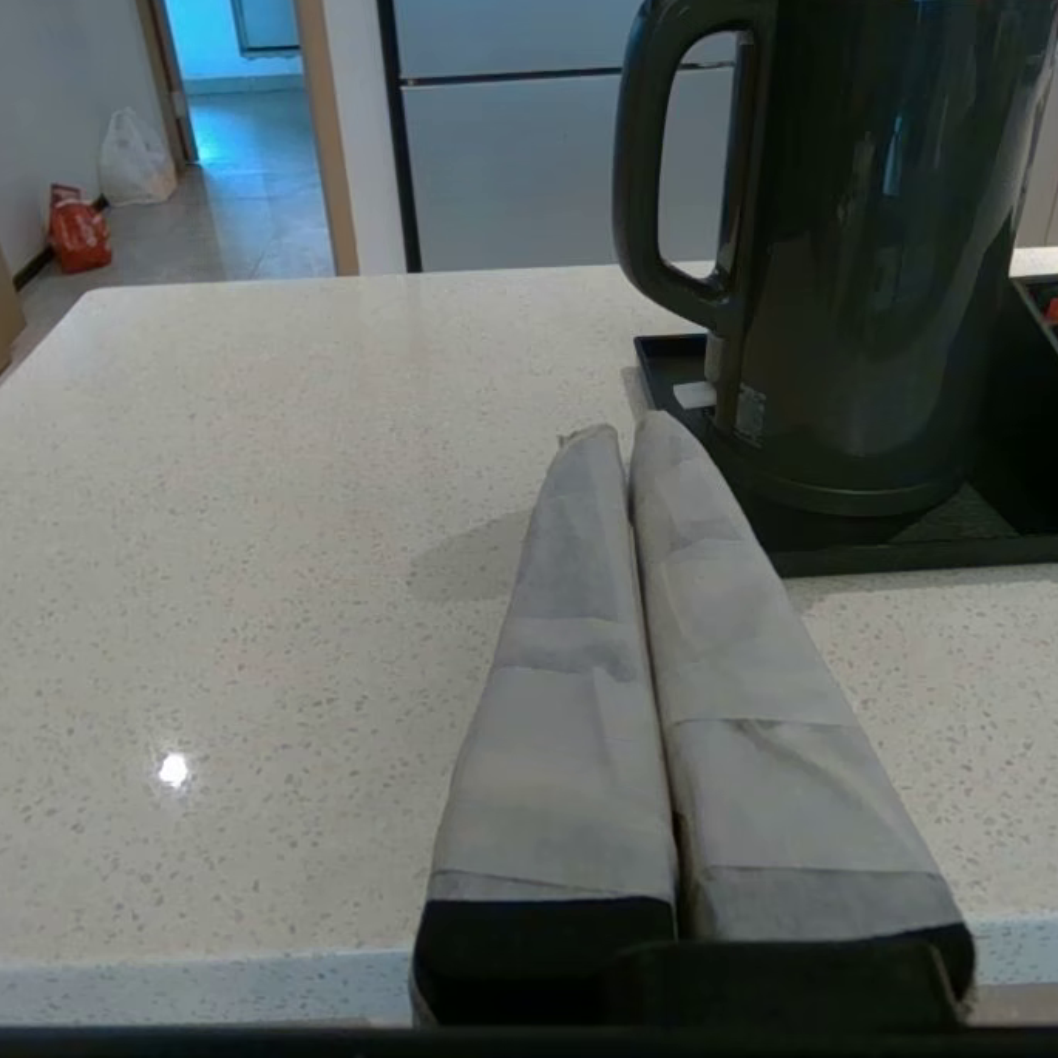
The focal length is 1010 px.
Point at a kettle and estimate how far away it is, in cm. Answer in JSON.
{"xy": [871, 224], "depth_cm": 43.3}
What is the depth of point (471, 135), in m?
1.90
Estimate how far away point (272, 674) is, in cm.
43.0
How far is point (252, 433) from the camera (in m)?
0.61
